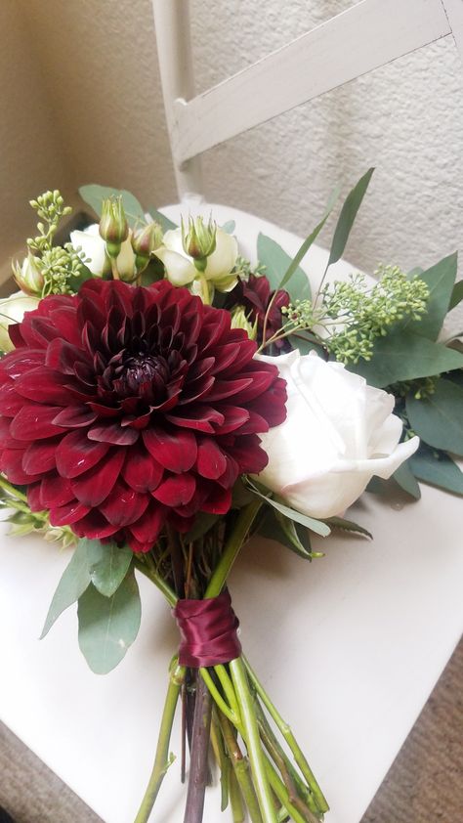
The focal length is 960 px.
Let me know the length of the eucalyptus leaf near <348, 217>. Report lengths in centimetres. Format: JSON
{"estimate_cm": 6.9}

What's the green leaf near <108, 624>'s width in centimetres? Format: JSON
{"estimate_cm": 3.6}

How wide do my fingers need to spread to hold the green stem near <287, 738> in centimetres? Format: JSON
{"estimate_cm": 0.5}

